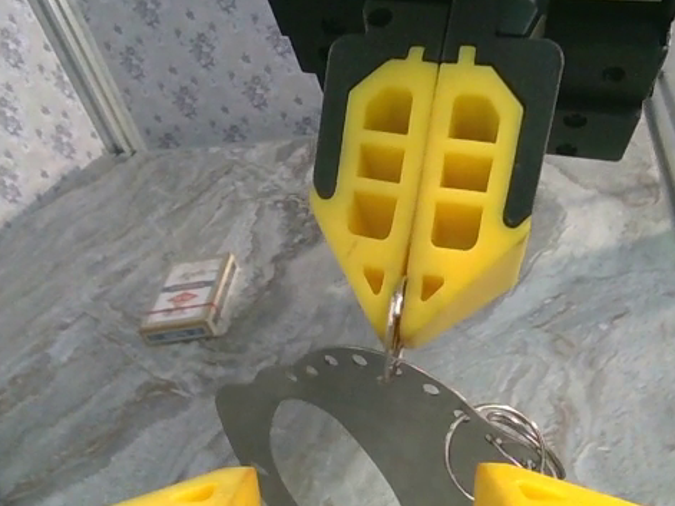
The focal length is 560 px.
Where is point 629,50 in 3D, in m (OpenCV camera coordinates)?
(0.073, -0.050, 0.140)

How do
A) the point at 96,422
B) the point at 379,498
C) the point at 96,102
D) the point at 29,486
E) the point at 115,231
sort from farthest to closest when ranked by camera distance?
the point at 96,102 → the point at 115,231 → the point at 96,422 → the point at 29,486 → the point at 379,498

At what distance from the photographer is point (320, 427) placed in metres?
0.339

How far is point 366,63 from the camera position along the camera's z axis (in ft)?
0.436

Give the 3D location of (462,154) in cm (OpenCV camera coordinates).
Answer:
(2.7, -2.2, 12.4)

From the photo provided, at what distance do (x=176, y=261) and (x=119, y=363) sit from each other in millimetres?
129

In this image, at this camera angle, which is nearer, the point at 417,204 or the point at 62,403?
the point at 417,204

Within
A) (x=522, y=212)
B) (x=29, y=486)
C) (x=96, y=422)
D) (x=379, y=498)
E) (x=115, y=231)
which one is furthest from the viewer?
(x=115, y=231)

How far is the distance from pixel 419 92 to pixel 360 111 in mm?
14

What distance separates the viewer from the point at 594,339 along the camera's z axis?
1.128 ft

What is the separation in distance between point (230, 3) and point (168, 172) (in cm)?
22.5

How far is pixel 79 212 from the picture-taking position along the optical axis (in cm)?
67.8

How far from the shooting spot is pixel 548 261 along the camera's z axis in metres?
0.413

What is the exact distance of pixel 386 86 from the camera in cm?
13.0

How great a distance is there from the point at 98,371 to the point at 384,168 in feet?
1.223

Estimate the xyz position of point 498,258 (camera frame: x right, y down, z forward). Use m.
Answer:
(0.035, 0.001, 0.121)

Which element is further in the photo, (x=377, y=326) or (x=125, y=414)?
(x=125, y=414)

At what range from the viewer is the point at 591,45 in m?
0.142

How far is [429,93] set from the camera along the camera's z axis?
0.420 feet

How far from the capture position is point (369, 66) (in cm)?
13.2

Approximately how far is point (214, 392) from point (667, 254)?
0.332 meters

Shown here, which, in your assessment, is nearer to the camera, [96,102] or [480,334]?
[480,334]

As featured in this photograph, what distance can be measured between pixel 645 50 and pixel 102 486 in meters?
0.358
